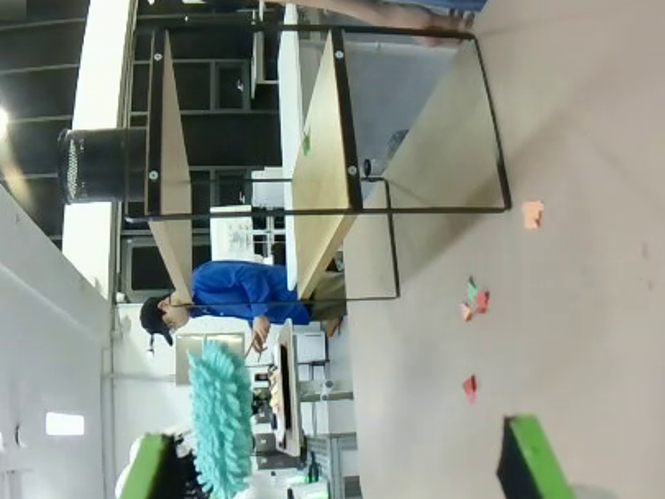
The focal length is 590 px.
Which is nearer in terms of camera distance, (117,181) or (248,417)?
(117,181)

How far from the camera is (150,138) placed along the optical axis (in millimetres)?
499

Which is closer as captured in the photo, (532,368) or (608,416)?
(608,416)

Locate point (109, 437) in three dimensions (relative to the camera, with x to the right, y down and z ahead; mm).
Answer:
(-2096, 1762, 5098)

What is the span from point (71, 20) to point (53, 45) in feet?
1.144

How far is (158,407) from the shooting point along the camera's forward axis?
5.247m

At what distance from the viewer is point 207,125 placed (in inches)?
224.75

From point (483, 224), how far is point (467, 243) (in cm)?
5.0

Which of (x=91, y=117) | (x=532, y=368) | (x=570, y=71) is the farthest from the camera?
(x=91, y=117)

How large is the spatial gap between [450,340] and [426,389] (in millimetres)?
126

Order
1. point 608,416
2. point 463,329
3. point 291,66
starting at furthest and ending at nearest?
point 291,66 → point 463,329 → point 608,416

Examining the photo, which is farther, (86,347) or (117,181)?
(86,347)

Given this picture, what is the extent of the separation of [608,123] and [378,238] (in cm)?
67.4

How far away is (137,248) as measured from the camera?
18.410 feet

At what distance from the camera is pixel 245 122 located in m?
5.759

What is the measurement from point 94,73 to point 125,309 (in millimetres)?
2414

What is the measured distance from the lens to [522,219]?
0.529m

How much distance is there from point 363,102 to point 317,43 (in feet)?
0.963

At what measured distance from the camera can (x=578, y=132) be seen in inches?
17.04

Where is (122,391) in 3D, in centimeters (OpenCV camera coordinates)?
(-197.7, 133.2, 522.0)

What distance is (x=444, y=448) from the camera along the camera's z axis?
2.408ft

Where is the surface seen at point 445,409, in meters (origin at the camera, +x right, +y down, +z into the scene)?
(0.147, 0.204, 0.731)

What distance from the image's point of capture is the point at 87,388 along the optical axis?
4807 mm
